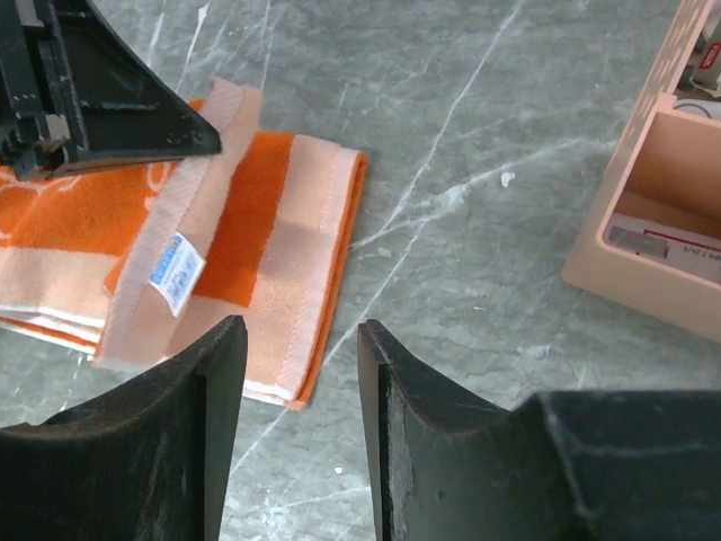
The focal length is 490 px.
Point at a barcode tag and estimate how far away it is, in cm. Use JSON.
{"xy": [179, 267], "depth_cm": 25.5}
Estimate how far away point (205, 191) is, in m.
0.262
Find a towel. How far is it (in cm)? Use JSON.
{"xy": [46, 258], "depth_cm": 36.1}
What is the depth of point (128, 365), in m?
0.264
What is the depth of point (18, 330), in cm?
38.0
